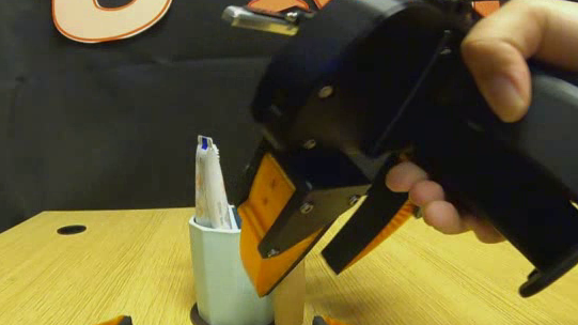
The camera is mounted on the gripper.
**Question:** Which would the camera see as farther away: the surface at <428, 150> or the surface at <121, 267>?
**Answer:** surface at <121, 267>

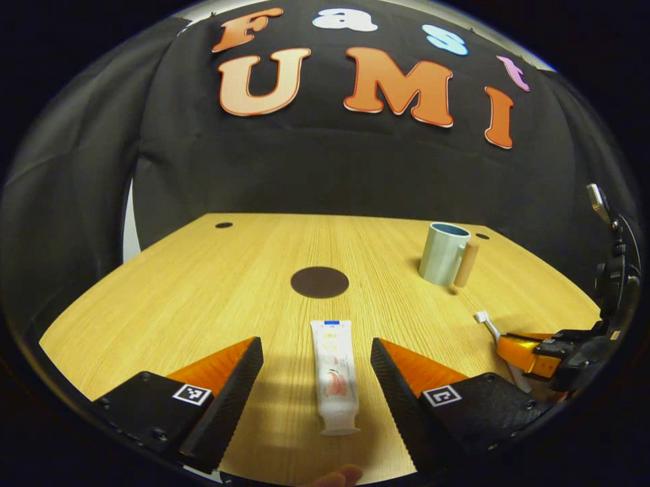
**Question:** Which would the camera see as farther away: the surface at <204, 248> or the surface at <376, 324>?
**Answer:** surface at <204, 248>

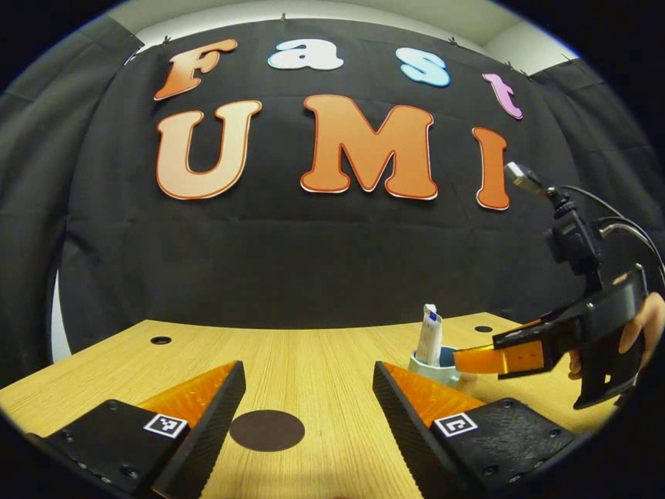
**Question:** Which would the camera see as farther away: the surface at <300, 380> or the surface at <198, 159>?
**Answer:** surface at <198, 159>

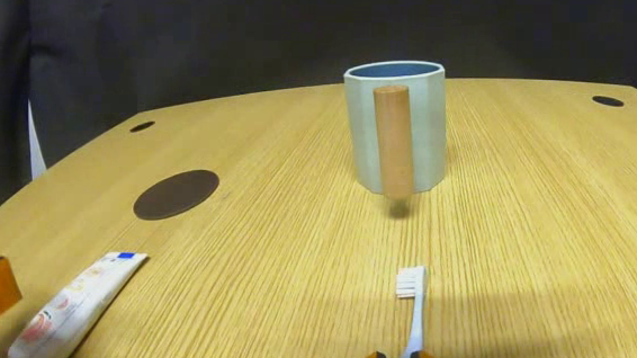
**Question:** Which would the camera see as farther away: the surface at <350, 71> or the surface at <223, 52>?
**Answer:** surface at <223, 52>

